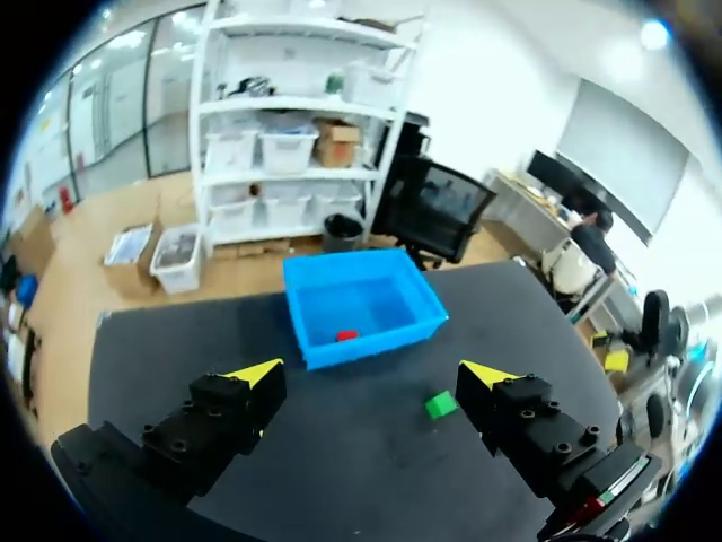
Q: Estimate depth: the surface at <520, 324>. [metres] Leave out the unit.
A: 0.494
Q: What's the camera depth reading for the box at <361, 308> (metres)? Leave out the unit.
A: 0.421
Q: Estimate, in the real 3D scene, the distance from the box at <361, 308> to the surface at <538, 247>. [metres] Leave out the unit.
A: 3.047
